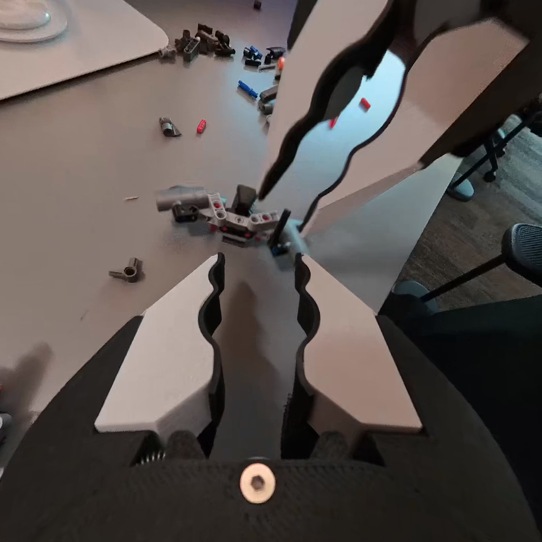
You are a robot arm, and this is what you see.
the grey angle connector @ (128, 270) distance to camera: 16.5 cm.
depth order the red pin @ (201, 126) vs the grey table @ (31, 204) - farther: The red pin.
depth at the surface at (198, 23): 33.0 cm.
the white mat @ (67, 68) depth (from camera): 23.4 cm.
